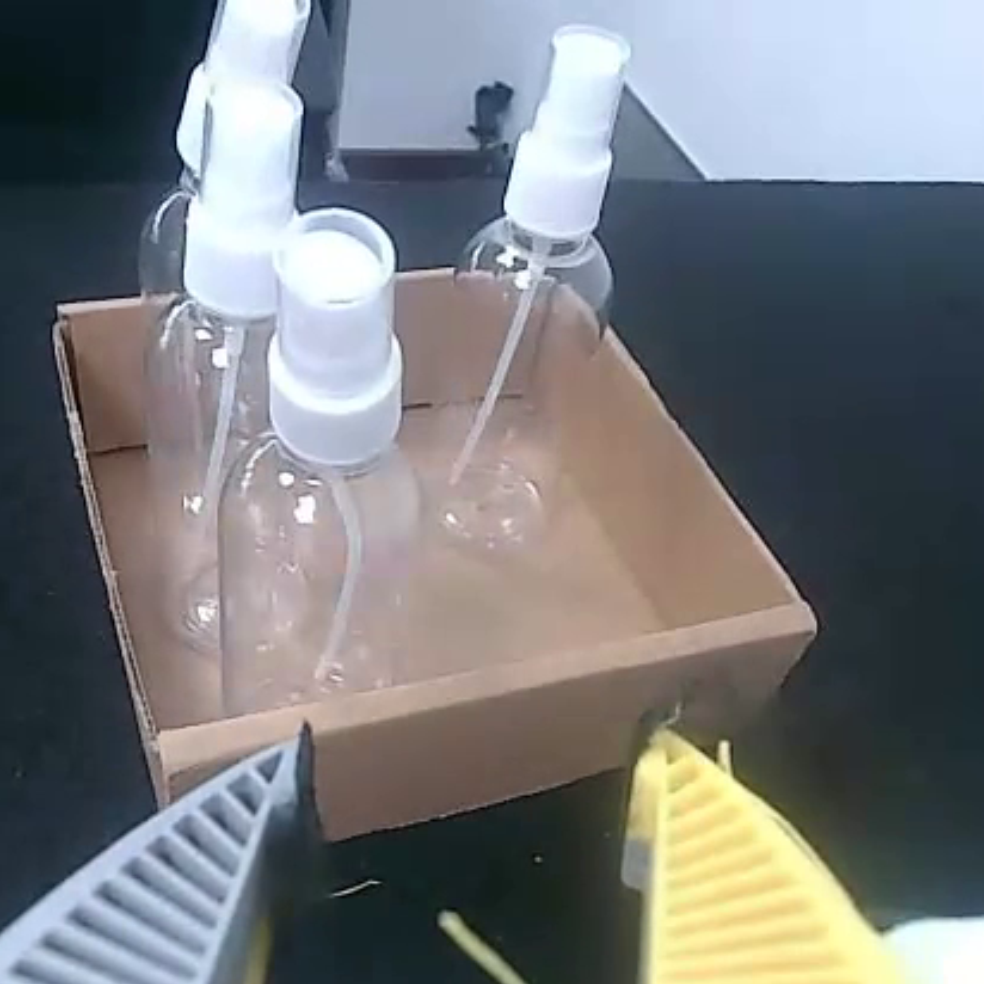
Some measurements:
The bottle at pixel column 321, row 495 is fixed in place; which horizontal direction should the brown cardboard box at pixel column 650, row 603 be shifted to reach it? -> left
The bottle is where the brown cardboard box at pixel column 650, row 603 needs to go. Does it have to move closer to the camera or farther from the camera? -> closer
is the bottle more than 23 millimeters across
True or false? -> true
